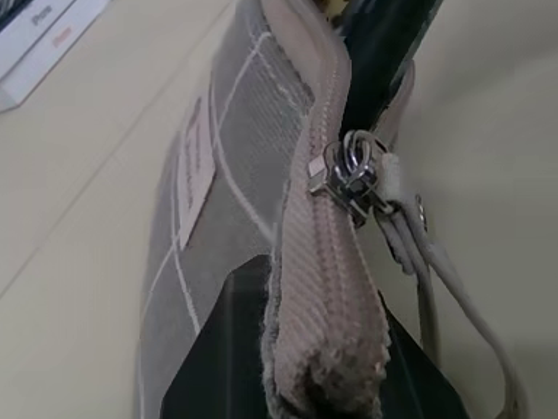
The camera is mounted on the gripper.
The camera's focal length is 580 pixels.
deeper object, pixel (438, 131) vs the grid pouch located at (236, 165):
pixel (438, 131)
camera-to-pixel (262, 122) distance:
12 cm
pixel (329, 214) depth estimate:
7 cm
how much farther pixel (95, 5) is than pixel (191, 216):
41 cm
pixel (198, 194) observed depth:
15 cm
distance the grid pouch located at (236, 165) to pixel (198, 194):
2 cm
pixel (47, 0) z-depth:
52 cm
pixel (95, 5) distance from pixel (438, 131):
48 cm
